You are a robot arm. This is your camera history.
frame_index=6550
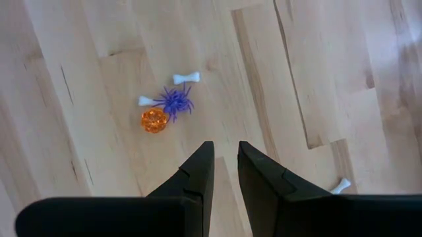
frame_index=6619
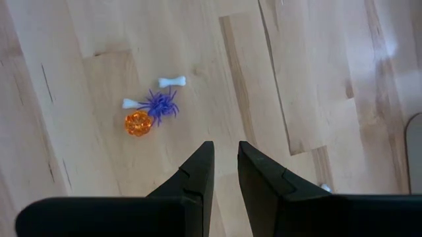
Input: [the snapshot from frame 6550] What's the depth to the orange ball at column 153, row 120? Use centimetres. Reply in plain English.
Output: It's roughly 19.5 cm from the lens.
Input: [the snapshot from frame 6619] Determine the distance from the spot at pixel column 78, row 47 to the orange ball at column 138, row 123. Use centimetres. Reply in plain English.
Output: ~8.6 cm
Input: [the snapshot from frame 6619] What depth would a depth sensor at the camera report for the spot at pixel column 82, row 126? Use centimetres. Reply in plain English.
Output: The depth is 19.4 cm.
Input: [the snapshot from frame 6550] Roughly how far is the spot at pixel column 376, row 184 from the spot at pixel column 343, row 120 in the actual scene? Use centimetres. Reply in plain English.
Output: Around 8.4 cm.
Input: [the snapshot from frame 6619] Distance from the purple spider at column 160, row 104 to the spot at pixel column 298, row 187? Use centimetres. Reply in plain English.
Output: Close to 15.6 cm.
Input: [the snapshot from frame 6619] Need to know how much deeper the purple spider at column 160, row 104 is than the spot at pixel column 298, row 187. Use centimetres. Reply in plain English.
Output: About 13.5 cm further away.
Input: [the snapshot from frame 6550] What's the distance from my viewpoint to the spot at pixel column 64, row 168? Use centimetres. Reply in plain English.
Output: Maybe 20.0 cm.
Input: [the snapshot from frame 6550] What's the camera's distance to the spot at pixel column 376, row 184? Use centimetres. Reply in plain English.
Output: 23.2 cm, roughly.
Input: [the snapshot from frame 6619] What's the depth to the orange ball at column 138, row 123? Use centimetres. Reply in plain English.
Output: 19.2 cm.
